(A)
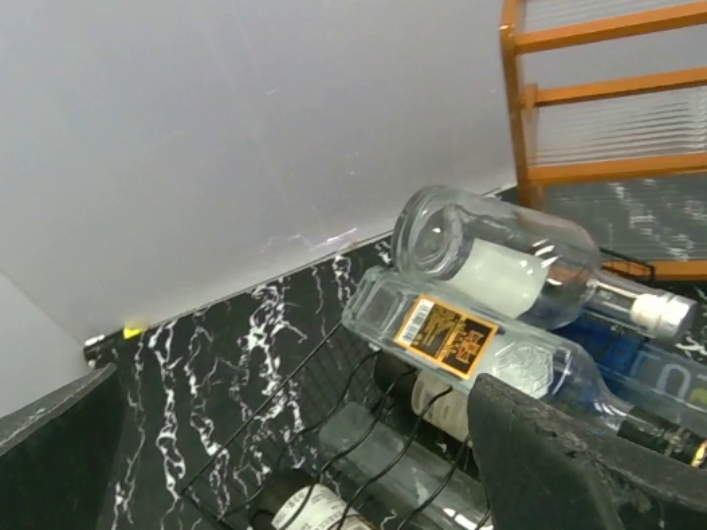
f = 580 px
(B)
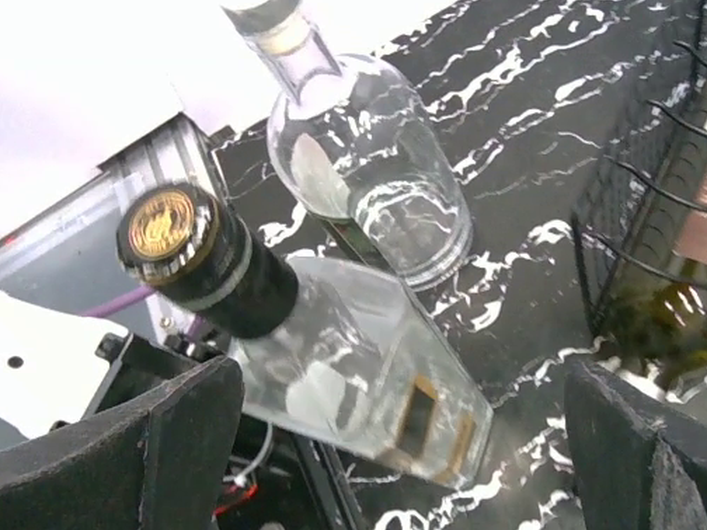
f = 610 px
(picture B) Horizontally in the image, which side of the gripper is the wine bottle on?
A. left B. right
B
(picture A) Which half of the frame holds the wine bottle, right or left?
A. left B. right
B
